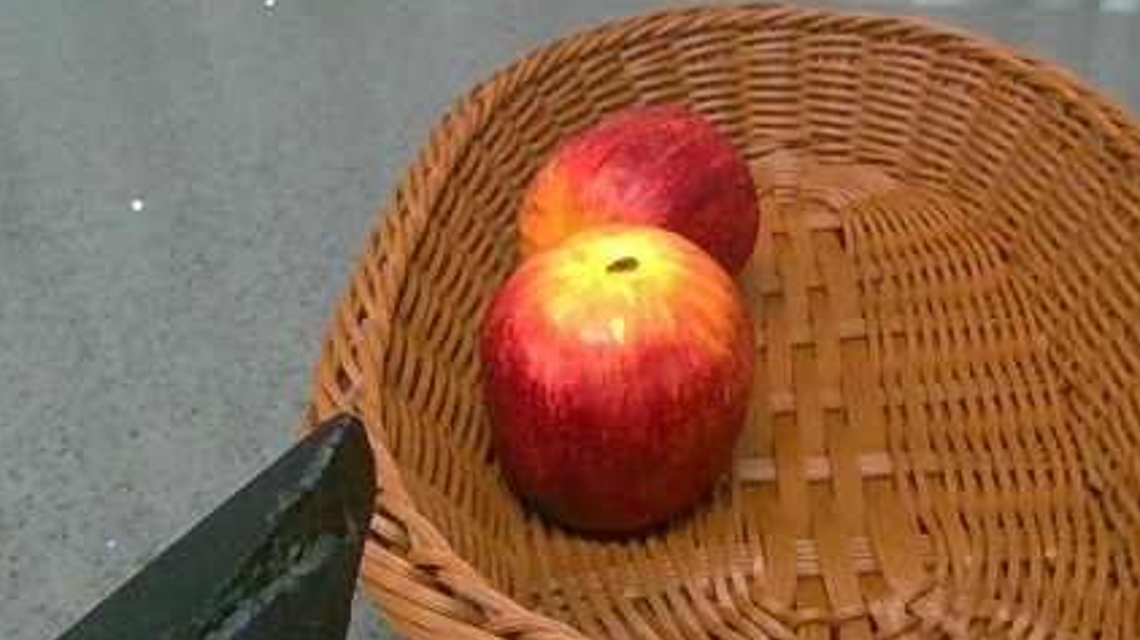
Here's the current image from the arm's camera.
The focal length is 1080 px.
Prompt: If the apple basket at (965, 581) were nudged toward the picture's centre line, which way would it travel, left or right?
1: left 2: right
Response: 1

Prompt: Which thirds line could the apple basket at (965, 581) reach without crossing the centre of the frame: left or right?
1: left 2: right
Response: 2

